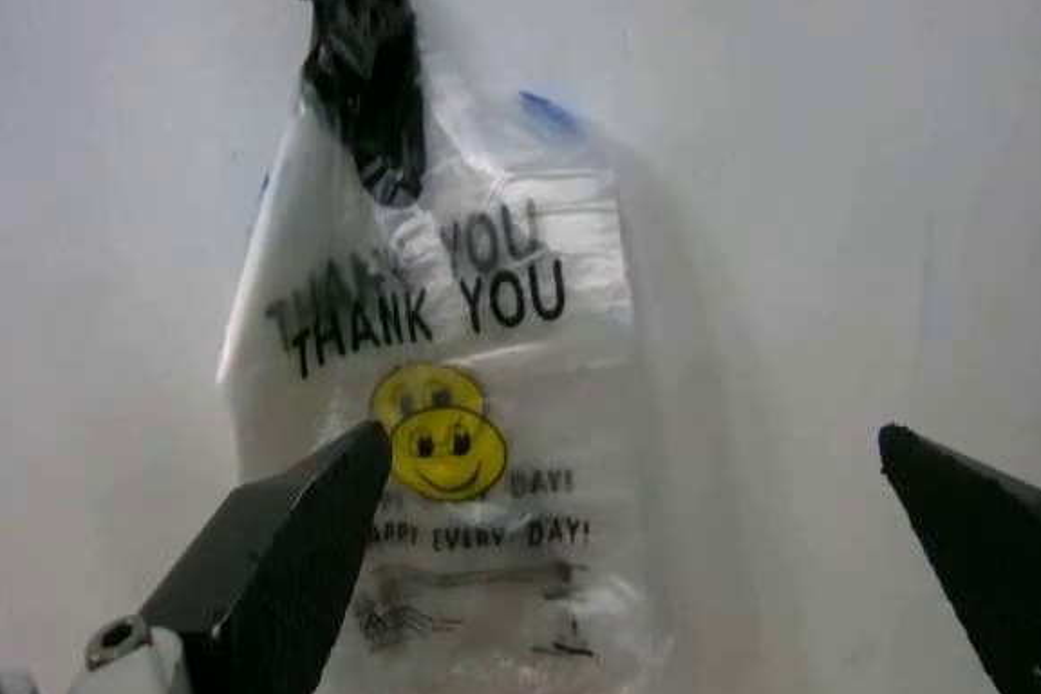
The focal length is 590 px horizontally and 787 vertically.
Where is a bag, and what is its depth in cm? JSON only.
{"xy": [445, 299], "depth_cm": 42.3}
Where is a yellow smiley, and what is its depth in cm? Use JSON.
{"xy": [450, 454], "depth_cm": 45.3}
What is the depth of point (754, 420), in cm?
47.0
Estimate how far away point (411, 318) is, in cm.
44.0
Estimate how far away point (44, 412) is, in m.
0.514
